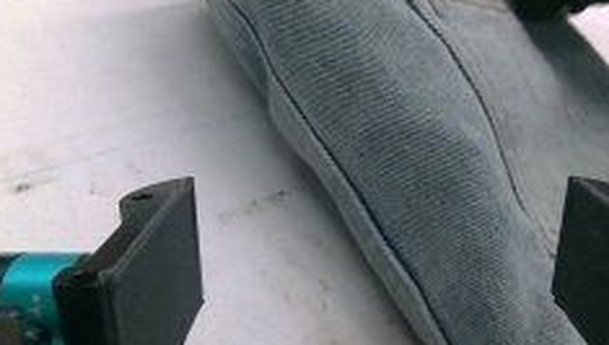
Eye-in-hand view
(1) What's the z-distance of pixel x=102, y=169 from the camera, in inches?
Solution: From the viewpoint of this photo, pixel x=102, y=169 is 6.9 in away.
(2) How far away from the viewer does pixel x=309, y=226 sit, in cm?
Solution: The distance between the lens and pixel x=309, y=226 is 18.0 cm.
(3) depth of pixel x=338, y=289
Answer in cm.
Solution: Pixel x=338, y=289 appears at a camera distance of 16.5 cm.
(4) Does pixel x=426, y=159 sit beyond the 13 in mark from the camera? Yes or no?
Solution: No
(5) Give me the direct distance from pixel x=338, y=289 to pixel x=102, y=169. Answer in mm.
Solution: The distance from pixel x=338, y=289 to pixel x=102, y=169 is 81 mm.
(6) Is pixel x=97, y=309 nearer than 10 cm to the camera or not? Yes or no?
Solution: Yes
